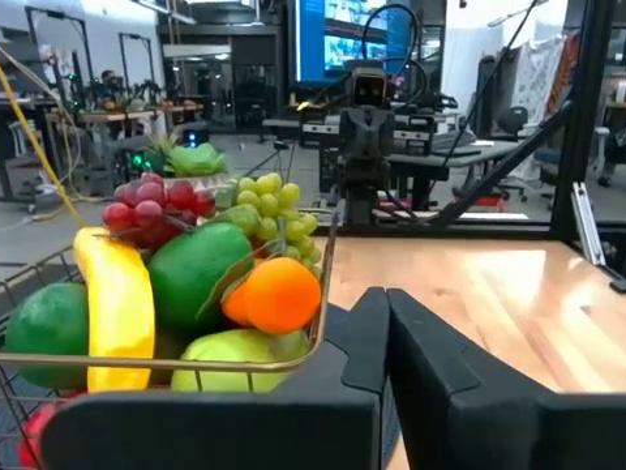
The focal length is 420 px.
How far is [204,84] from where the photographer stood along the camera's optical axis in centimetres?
542.5

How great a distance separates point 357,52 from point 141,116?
13.276ft

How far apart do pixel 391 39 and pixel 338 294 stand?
57.21 inches

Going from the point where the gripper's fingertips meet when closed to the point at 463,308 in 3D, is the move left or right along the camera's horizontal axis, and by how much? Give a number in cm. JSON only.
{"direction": "right", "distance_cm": 16.3}

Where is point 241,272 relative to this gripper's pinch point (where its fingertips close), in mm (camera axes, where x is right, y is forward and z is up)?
(-65, 175, -5)

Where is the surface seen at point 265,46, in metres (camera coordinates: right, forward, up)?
(-0.573, 5.217, 2.300)

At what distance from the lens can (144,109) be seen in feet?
16.597

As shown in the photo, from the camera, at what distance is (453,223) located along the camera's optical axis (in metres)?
0.757

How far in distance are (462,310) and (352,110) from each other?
0.954 ft

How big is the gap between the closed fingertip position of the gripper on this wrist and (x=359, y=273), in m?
0.500

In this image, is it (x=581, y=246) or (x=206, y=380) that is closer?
(x=206, y=380)

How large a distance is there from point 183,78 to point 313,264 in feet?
18.590

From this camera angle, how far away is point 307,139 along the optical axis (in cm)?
58.2

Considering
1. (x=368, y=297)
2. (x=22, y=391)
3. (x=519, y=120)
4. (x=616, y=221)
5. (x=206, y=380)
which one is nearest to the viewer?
(x=368, y=297)

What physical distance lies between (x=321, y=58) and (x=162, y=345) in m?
1.360

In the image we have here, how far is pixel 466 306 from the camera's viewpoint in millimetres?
502

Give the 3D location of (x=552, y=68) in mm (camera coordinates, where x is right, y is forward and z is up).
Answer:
(2766, 4676, 1924)

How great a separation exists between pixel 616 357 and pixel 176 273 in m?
0.415

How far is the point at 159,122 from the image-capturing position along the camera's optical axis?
5.320 metres

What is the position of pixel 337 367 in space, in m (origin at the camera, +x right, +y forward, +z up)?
(0.004, 0.066, -0.021)

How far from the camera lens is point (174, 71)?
5.396 metres

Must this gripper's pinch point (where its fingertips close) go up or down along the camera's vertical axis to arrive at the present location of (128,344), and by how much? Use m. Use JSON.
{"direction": "down", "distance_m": 0.039}

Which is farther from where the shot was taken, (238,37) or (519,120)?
(238,37)

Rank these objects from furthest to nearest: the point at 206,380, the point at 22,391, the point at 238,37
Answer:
the point at 238,37 > the point at 22,391 > the point at 206,380

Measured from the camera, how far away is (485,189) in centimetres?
71.1

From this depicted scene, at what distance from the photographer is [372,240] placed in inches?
28.86
